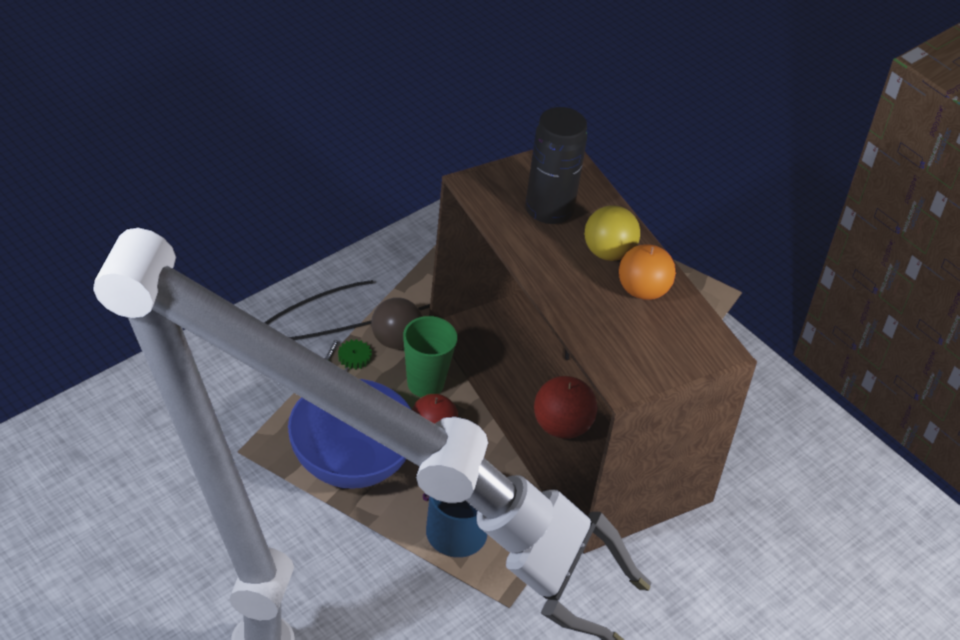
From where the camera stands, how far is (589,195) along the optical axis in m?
2.110

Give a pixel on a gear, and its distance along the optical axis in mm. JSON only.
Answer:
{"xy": [354, 354], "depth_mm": 2240}

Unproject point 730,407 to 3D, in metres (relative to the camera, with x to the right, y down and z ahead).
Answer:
(0.298, 0.104, 1.986)

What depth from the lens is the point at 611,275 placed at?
201.6cm

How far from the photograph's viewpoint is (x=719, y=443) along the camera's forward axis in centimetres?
203.6

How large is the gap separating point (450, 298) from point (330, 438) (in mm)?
274

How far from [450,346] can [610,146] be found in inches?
73.41

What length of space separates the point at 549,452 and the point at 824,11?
8.486 ft

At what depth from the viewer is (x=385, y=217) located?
3732mm

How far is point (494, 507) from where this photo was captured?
1.593 m

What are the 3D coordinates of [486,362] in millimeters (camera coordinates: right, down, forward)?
(9, 57, 2259)

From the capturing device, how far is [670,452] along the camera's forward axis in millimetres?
1991

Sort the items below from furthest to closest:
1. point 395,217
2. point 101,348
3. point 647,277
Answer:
point 395,217 > point 101,348 > point 647,277

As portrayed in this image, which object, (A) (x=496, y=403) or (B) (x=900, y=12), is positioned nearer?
(A) (x=496, y=403)

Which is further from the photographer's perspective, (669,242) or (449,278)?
(669,242)

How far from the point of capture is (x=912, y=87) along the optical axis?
2.964 m

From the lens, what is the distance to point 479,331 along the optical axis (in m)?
2.297

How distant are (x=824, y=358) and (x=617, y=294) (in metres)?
1.584
